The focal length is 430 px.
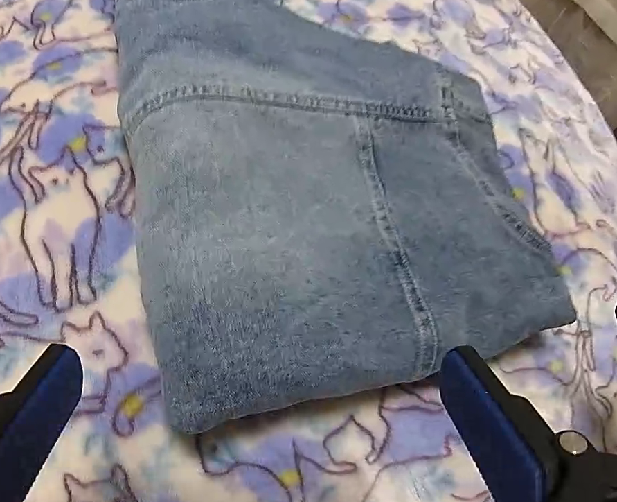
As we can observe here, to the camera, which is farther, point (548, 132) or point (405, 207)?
point (548, 132)

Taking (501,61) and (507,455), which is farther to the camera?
(501,61)

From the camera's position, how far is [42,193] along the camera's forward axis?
0.761 ft

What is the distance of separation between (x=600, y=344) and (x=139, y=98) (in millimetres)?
400

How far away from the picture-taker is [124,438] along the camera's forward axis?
0.622ft

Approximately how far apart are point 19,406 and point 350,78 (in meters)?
0.286

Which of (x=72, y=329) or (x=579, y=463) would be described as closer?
(x=579, y=463)

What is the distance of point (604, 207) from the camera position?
14.74 inches

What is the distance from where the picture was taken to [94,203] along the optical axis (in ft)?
0.790

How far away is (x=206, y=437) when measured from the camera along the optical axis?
203 mm

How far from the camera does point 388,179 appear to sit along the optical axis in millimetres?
278

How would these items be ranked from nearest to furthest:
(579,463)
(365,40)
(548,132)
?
1. (579,463)
2. (365,40)
3. (548,132)

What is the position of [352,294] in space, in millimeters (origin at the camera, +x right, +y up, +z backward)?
(22, -22, -217)

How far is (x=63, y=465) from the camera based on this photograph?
0.172 meters

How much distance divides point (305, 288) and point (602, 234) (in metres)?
0.334

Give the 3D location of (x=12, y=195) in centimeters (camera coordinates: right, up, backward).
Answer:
(-18.8, 3.4, -22.4)

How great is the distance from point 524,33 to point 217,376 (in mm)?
579

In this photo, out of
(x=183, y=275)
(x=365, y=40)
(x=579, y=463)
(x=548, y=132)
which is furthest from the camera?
(x=548, y=132)

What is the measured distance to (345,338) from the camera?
0.668ft

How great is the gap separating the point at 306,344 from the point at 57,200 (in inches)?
6.98

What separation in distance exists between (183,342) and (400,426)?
139 millimetres

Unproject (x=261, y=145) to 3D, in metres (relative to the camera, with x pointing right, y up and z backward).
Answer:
(-0.026, 0.060, -0.237)

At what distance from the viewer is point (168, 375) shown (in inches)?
6.96
